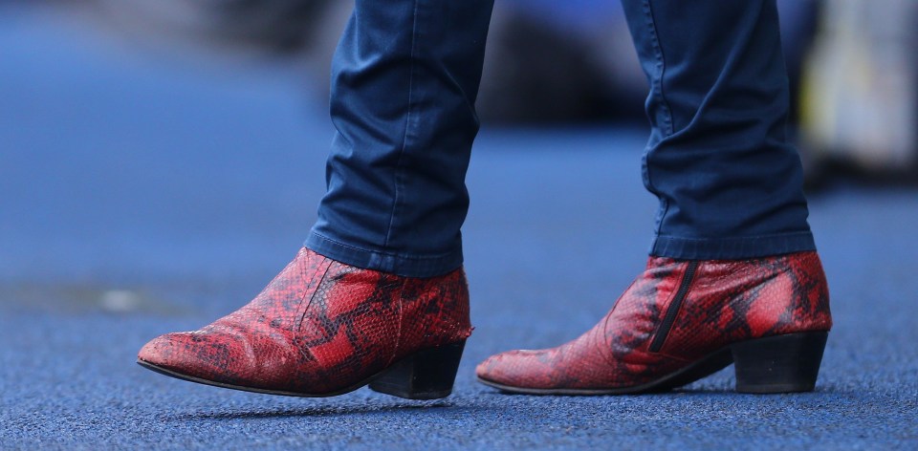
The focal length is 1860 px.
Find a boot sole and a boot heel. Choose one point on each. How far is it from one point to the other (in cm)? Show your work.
Boot sole: pixel (751, 369), depth ≈ 153.7 cm
Boot heel: pixel (422, 374), depth ≈ 150.1 cm
Gap across the image ≈ 27.2 cm
Depth gap = 153.7 - 150.1 = 3.6 cm
Distance = √(gap across the image² + depth gap²) = √(27.2² + 3.6²) = 27.4 cm
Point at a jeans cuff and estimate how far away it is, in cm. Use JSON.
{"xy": [731, 246], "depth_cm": 152.8}
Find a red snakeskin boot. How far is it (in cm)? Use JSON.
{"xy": [689, 332], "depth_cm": 154.3}
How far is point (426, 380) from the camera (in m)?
1.504
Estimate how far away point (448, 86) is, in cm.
145.6
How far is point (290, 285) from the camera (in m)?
1.471
